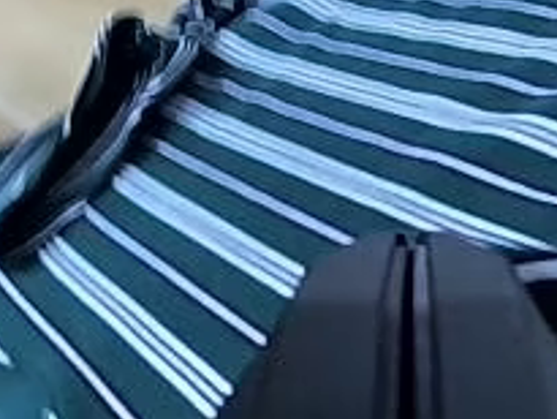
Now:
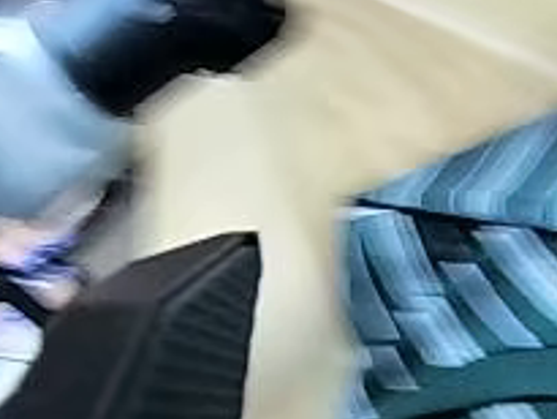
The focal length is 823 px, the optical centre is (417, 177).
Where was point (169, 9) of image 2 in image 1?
out of view
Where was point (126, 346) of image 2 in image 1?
on the gripper
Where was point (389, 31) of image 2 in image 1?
out of view
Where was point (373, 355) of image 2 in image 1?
out of view
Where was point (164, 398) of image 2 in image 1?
on the gripper
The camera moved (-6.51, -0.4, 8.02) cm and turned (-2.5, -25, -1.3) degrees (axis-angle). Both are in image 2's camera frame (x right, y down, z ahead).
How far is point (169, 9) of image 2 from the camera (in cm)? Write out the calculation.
In image 1: out of view, so can't triangulate
Depth: about 26.2 cm
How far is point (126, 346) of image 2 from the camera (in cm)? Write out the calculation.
In image 1: it moves with the camera, so can't triangulate
Depth: about 7.1 cm
